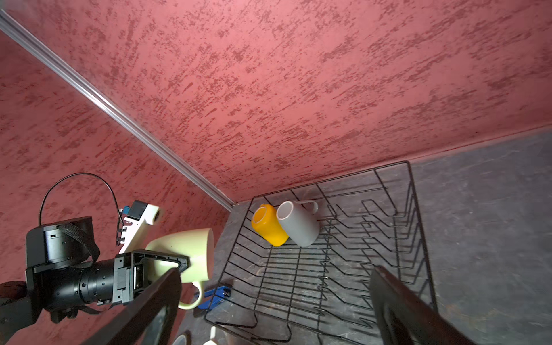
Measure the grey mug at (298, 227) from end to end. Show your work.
Real span ~ 11.0 cm
Edges: (297, 201), (299, 245)
Span in the image = sqrt((299 - 297)**2 + (245 - 201)**2) = 44 px
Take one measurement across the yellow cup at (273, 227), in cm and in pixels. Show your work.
Real span ~ 11.9 cm
Edges: (256, 211), (286, 239)
Span in the image = sqrt((286 - 256)**2 + (239 - 211)**2) = 41 px
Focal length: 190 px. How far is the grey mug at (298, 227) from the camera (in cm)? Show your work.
Depth = focal length * real span / span in the image = 190 * 11.0 / 44 = 47.5 cm
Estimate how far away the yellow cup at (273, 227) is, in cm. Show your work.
Depth = focal length * real span / span in the image = 190 * 11.9 / 41 = 55.1 cm
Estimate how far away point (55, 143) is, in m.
0.600
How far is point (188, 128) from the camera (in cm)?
68.6
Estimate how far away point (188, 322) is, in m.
0.654
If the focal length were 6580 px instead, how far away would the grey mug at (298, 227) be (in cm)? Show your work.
Depth = focal length * real span / span in the image = 6580 * 11.0 / 44 = 1645.0 cm
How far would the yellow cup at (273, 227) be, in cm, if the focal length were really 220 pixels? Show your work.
Depth = focal length * real span / span in the image = 220 * 11.9 / 41 = 63.9 cm
